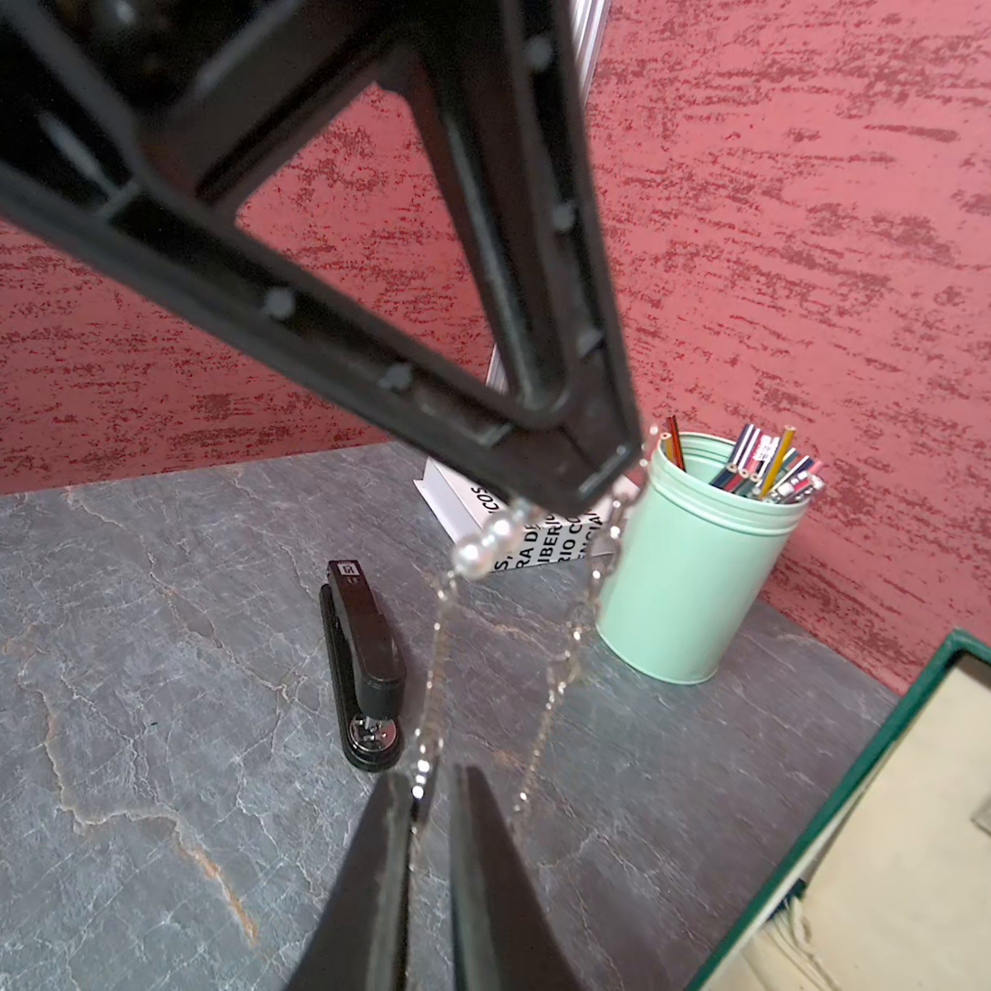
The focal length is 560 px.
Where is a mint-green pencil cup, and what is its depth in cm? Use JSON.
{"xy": [705, 538], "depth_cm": 38.2}
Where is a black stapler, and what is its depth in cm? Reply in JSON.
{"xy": [363, 651], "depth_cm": 33.3}
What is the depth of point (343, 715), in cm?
35.2
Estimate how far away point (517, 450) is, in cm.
7.0
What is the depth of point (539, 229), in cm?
6.4
